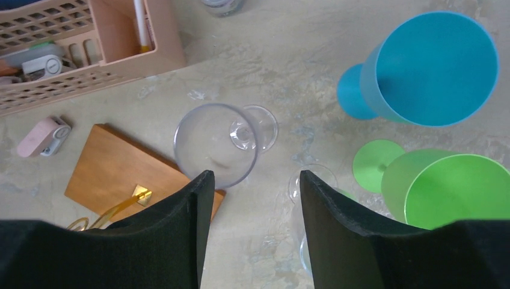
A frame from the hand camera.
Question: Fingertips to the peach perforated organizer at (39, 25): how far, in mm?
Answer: 371

